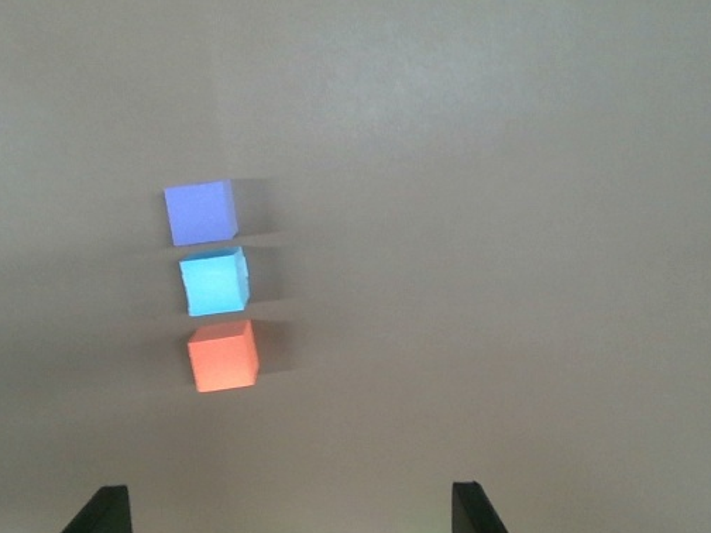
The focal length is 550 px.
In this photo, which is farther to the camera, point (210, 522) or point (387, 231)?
point (210, 522)

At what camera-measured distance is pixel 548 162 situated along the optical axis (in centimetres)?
62.5

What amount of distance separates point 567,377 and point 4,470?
72.6 centimetres

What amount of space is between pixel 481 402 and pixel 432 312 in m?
0.137

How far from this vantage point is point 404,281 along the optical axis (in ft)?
2.115

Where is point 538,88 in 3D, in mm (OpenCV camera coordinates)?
(196, -192, 606)

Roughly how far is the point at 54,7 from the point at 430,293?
1.664 feet

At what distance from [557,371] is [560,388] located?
0.078 feet

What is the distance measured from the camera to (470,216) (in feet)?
2.075

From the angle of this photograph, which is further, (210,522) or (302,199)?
(210,522)

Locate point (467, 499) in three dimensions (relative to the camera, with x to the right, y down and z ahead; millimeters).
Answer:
(28, 59, 137)

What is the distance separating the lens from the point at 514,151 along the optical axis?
2.032 ft

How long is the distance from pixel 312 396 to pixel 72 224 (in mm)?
346

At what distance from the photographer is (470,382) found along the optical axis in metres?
0.678

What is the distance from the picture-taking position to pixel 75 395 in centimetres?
64.8

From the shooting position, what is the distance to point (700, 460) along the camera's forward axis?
723 mm

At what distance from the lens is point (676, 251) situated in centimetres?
65.7

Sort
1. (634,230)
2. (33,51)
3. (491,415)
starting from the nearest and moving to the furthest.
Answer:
(33,51), (634,230), (491,415)

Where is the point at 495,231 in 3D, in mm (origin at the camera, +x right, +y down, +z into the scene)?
(160, -39, 638)

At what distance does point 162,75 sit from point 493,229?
40.0cm

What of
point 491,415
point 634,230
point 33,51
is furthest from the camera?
point 491,415

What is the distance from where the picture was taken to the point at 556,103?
611 mm

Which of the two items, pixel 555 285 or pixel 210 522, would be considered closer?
pixel 555 285
